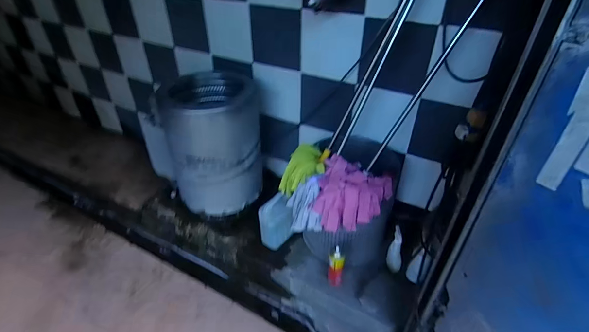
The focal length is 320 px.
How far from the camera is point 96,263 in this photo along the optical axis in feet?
6.01

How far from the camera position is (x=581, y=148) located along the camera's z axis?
1.908 feet

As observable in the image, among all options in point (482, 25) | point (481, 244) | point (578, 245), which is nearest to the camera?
point (578, 245)

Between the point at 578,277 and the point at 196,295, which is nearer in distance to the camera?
the point at 578,277

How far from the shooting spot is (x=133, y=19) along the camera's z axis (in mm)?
2175

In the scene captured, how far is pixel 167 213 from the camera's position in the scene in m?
1.98

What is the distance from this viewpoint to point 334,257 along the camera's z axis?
145.9 centimetres

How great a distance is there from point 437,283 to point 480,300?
135mm

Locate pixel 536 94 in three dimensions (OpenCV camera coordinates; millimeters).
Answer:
(463, -137, 612)

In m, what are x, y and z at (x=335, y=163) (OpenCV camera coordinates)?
(0.171, -0.009, 1.336)

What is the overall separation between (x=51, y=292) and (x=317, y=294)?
4.507 feet

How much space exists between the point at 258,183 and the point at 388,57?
1.07m

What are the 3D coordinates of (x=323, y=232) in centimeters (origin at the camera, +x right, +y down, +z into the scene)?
(14.5, 33.6, 161.3)

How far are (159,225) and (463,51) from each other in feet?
6.00

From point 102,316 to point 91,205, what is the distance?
976mm

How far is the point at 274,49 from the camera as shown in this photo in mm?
1675

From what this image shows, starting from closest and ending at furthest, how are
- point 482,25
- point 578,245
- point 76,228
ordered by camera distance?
1. point 578,245
2. point 482,25
3. point 76,228

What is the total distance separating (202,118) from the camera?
4.877 feet

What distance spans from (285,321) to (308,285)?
0.24 metres

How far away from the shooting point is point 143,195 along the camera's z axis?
7.750 ft

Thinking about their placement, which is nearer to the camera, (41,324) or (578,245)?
(578,245)

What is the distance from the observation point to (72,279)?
1.74 metres
